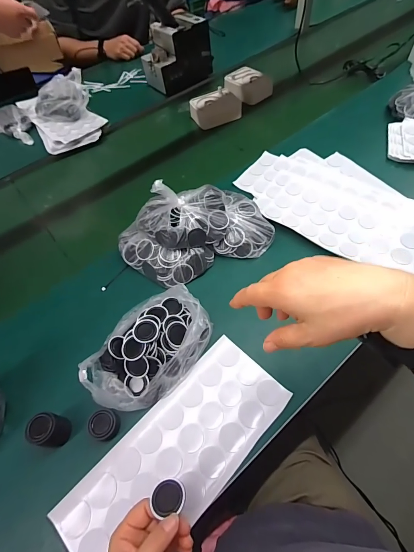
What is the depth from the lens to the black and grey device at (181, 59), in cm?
91.3
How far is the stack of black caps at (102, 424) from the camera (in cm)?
42.1
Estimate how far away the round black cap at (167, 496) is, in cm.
32.9
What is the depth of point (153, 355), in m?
0.427
